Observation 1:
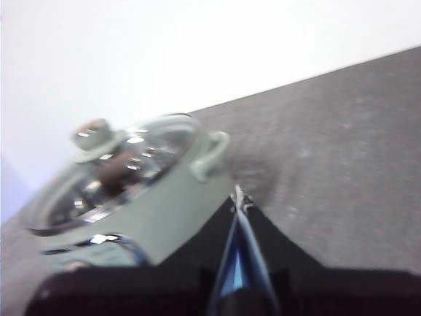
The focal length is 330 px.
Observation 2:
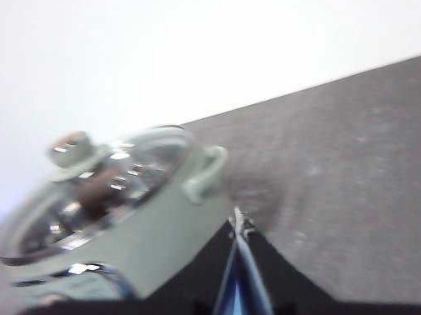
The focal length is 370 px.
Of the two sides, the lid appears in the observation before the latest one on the left.
